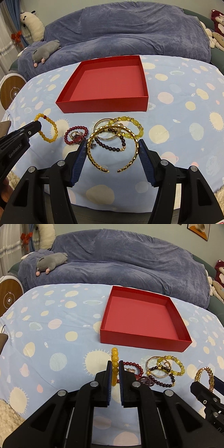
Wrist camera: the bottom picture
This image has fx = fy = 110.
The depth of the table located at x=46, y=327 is 28cm.
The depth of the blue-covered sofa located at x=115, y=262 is 101cm.
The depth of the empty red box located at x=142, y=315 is 35cm.
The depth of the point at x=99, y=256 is 102cm.
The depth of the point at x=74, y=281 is 82cm.
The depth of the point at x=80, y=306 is 36cm.
